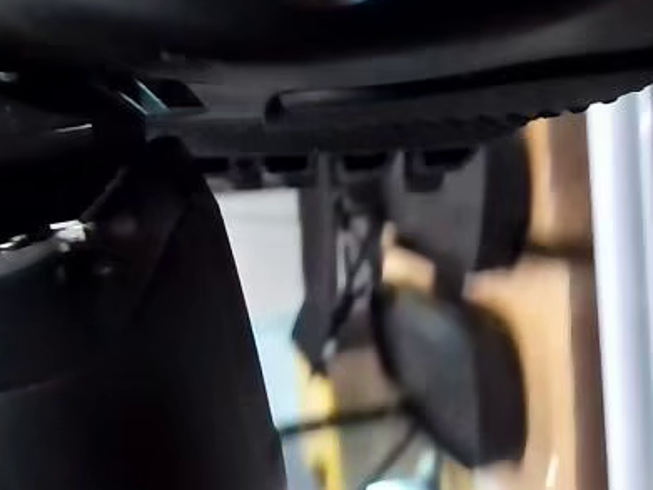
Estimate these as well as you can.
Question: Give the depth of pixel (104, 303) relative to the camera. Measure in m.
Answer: Estimated at 0.051 m.

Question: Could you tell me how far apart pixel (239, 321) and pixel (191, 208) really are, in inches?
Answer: Roughly 0.8 in in a straight line.

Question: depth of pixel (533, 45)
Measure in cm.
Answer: 6.2 cm from the camera.

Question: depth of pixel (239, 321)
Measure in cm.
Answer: Looks like 7.5 cm.

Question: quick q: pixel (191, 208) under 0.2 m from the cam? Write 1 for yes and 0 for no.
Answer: 1

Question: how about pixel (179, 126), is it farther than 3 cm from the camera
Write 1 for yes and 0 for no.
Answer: 1

